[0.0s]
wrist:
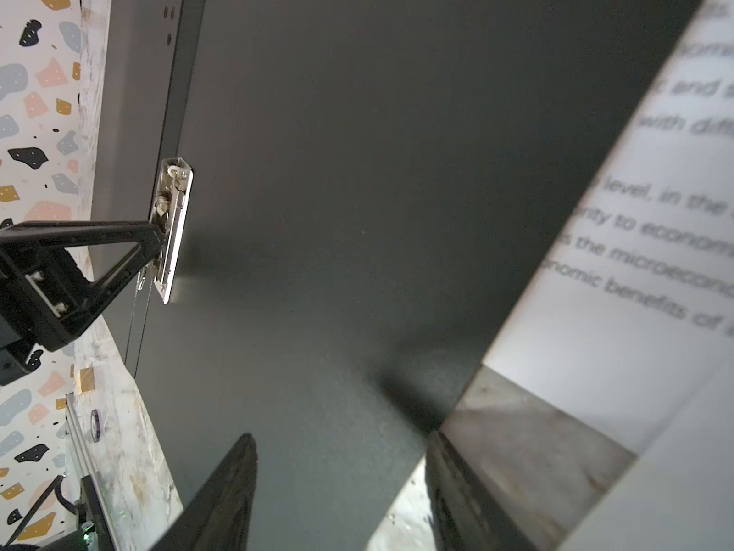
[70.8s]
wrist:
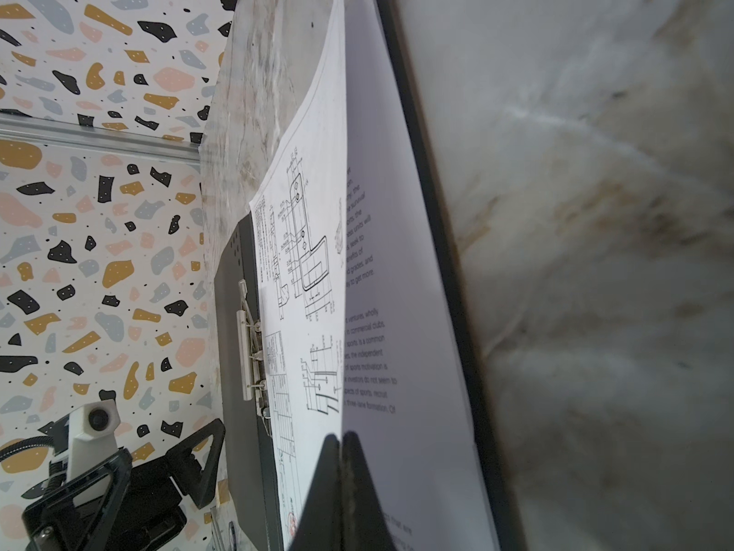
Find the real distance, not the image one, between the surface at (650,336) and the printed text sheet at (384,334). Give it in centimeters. 8.3 cm
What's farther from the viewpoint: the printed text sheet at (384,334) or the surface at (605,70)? the printed text sheet at (384,334)
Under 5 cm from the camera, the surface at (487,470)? no
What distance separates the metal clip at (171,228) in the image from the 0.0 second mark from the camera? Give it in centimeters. 20.7 cm
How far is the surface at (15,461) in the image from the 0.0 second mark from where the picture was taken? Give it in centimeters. 50.3 cm
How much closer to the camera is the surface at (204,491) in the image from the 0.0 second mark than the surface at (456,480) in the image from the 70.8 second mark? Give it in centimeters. 3.7 cm
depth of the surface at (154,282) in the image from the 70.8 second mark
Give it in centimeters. 61.2 cm
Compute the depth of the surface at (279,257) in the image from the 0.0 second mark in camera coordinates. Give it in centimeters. 13.8 cm
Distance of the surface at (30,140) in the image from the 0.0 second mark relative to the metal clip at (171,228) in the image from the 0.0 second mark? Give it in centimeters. 49.6 cm
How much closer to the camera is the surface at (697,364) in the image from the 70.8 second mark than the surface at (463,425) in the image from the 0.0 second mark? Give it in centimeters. 2.9 cm
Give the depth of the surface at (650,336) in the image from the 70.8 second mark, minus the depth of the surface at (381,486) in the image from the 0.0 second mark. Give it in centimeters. -4.1 cm
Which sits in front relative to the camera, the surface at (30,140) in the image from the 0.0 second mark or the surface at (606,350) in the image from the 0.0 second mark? the surface at (606,350) in the image from the 0.0 second mark
